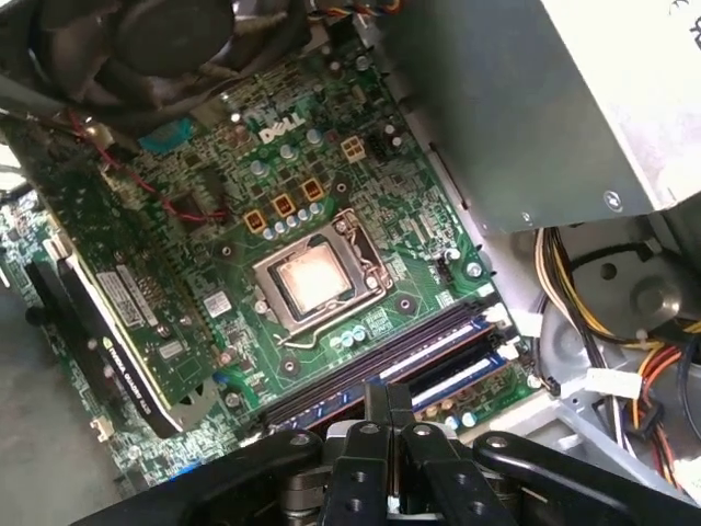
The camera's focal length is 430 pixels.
Along the camera's viewing axis, the motherboard at column 197, row 192 is 24.8 cm out.
The range offset of point column 69, row 389 beyond point column 594, row 31 is 15.0 cm.
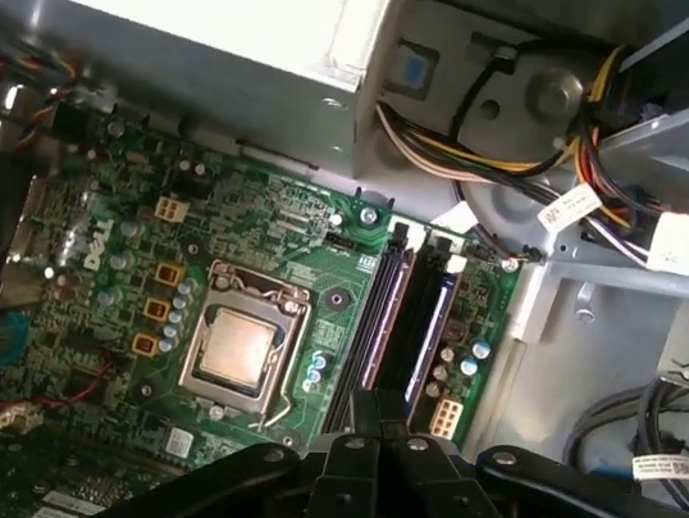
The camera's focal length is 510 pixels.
Along the camera's viewing axis, the green motherboard at column 246, row 313 is 24.5 cm out.
The range offset of point column 21, row 53 beyond point column 437, row 498 is 8.4 cm.
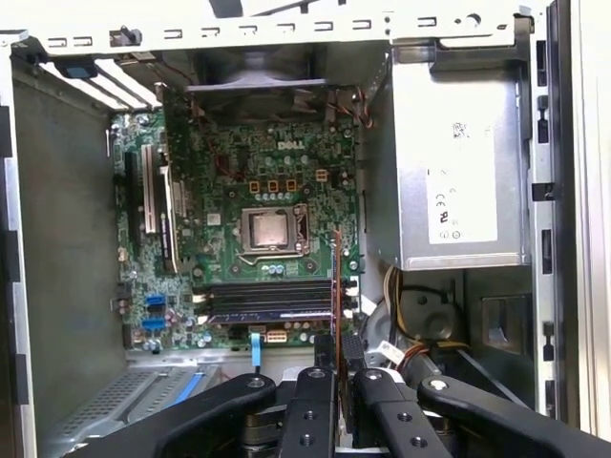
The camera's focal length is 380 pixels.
Along the camera's viewing axis, the power supply at column 463, row 181 is 23.4 cm out.
The range offset of point column 368, row 239 beyond point column 511, row 89 is 14.4 cm.
